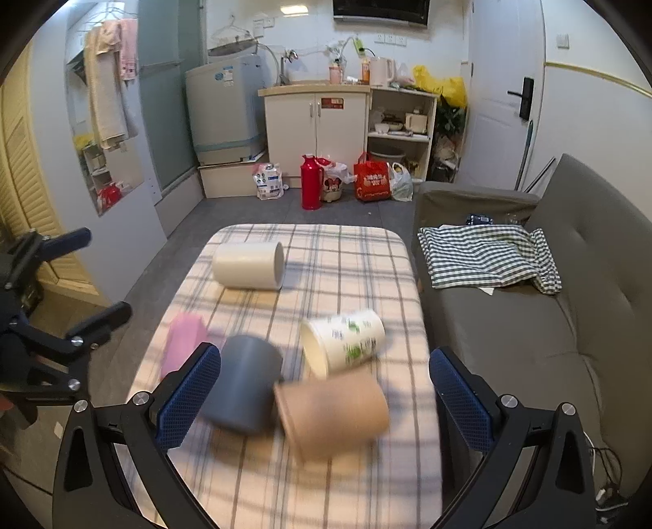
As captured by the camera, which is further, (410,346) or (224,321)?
(224,321)

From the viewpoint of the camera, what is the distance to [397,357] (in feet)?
0.973

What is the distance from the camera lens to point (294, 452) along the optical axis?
157 mm

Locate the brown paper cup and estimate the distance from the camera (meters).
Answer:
[332,419], 0.174 meters

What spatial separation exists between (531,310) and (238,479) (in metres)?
0.816

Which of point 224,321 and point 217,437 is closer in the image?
point 217,437

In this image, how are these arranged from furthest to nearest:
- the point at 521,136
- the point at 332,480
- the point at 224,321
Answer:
the point at 521,136
the point at 224,321
the point at 332,480

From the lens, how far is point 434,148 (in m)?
1.715

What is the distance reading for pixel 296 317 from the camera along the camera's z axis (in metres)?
0.346

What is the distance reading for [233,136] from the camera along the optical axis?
1.481m

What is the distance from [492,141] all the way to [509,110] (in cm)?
27.7

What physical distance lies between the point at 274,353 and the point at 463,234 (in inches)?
30.60

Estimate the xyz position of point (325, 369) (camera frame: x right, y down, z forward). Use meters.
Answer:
(0.000, 0.098, 0.243)

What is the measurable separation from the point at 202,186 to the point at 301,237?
67.73 inches

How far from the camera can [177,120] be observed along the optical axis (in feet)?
4.235

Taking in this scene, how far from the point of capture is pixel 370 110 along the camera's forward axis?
4.942ft

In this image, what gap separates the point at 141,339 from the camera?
85.0 cm

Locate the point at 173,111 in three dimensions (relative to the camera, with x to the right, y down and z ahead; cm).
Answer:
(-105.2, -111.6, 122.0)
